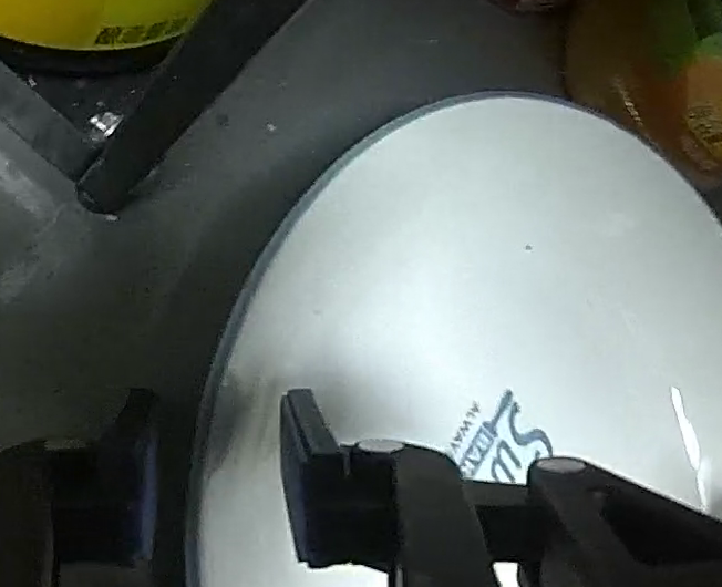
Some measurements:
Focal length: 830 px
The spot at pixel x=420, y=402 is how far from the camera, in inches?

7.7

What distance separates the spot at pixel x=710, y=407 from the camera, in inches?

9.0

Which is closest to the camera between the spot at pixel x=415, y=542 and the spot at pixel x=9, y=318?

spot at pixel x=415, y=542

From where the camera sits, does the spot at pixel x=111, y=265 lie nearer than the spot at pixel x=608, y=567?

no

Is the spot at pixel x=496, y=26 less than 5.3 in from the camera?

no

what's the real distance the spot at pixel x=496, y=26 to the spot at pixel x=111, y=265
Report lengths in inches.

5.8

